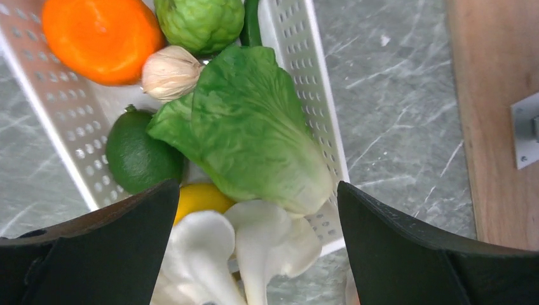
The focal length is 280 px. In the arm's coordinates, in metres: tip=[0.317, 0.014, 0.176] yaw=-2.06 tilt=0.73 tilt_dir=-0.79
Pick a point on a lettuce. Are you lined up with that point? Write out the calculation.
Lettuce: at (234, 126)
Where the gripper would land if lowered vertically: (241, 163)
Error right in the image ≈ -0.005 m
Error up in the image ≈ 0.027 m
Image right, in the arm's axes = (cos(yaw), sin(yaw)) = (cos(-2.06), sin(-2.06)) = (-0.470, -0.883)
Image up, in the arm's axes = (-sin(yaw), cos(yaw)) = (0.883, -0.470)
Move = error right · image right + error up · image up = -0.005 · (-0.470, -0.883) + 0.027 · (0.883, -0.470) = (0.026, -0.008) m
New position = tip + move = (0.317, 0.014) + (0.026, -0.008) = (0.343, 0.006) m
Distance to move = √(0.026² + (-0.008)²) = 0.027 m
Lined up (within 0.02 m)? 0.027 ≥ 0.02, so no
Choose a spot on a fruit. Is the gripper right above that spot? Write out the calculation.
Fruit: at (103, 35)
Where the gripper would land if lowered vertically: (241, 163)
Error right in the image ≈ -0.096 m
Error up in the image ≈ 0.094 m
Image right, in the arm's axes = (cos(yaw), sin(yaw)) = (cos(-2.06), sin(-2.06)) = (-0.470, -0.883)
Image up, in the arm's axes = (-sin(yaw), cos(yaw)) = (0.883, -0.470)
Move = error right · image right + error up · image up = -0.096 · (-0.470, -0.883) + 0.094 · (0.883, -0.470) = (0.128, 0.041) m
New position = tip + move = (0.317, 0.014) + (0.128, 0.041) = (0.445, 0.055) m
Distance to move = √(0.128² + 0.041²) = 0.134 m
Lined up (within 0.02 m)? 0.134 ≥ 0.02, so no
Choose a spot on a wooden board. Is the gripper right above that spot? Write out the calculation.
Wooden board: at (492, 25)
Where the gripper would land if lowered vertically: (241, 163)
Error right in the image ≈ 0.314 m
Error up in the image ≈ 0.136 m
Image right, in the arm's axes = (cos(yaw), sin(yaw)) = (cos(-2.06), sin(-2.06)) = (-0.470, -0.883)
Image up, in the arm's axes = (-sin(yaw), cos(yaw)) = (0.883, -0.470)
Move = error right · image right + error up · image up = 0.314 · (-0.470, -0.883) + 0.136 · (0.883, -0.470) = (-0.027, -0.341) m
New position = tip + move = (0.317, 0.014) + (-0.027, -0.341) = (0.290, -0.327) m
Distance to move = √((-0.027)² + (-0.341)²) = 0.342 m
Lined up (within 0.02 m)? 0.342 ≥ 0.02, so no
